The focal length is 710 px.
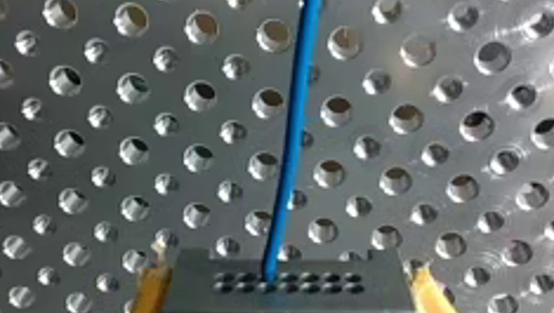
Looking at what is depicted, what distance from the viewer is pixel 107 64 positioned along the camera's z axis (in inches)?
8.17

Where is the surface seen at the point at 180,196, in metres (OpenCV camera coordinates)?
(-0.030, 0.013, 0.223)

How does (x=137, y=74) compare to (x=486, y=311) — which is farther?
(x=486, y=311)

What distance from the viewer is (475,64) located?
0.197 metres

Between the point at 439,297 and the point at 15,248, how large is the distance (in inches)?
6.41

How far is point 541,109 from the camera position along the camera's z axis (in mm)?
201

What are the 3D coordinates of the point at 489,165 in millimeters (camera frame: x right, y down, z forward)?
(63, 3, 209)

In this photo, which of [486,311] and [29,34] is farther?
[486,311]

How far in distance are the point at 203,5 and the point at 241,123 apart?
0.117ft

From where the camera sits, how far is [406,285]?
11.9 centimetres

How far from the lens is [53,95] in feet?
0.698

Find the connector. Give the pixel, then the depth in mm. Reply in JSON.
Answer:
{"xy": [288, 290], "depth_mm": 119}

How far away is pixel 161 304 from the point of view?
0.124 m

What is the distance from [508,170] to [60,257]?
14.7 cm

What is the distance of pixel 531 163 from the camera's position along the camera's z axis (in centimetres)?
20.7

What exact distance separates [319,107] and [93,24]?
68mm

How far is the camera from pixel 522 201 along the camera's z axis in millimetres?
214

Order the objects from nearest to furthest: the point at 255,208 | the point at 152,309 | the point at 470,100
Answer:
the point at 152,309 < the point at 470,100 < the point at 255,208
